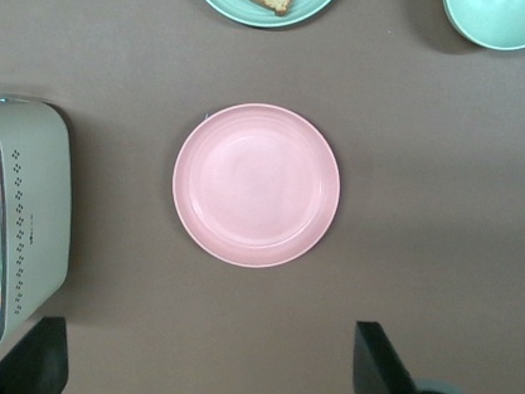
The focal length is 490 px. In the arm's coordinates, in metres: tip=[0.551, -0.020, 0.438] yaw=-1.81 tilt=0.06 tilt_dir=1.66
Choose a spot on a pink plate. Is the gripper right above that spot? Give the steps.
Pink plate: at (257, 184)
Where the gripper would land: (253, 176)
Offset right in the picture ≈ 0.005 m
Offset up in the picture ≈ -0.010 m
Picture right, in the arm's axes = (cos(yaw), sin(yaw)) = (cos(-1.81), sin(-1.81)) = (-0.237, -0.972)
Picture up, in the arm's axes = (-sin(yaw), cos(yaw)) = (0.972, -0.237)
Move = offset right · picture right + offset up · picture up = 0.005 · (-0.237, -0.972) + (-0.010) · (0.972, -0.237) = (-0.011, -0.002) m
New position = tip + move = (0.551, -0.020) + (-0.011, -0.002) = (0.540, -0.022) m
Distance to move = √((-0.011)² + (-0.002)²) = 0.011 m
Lined up (within 0.02 m)? 0.011 < 0.02, so yes
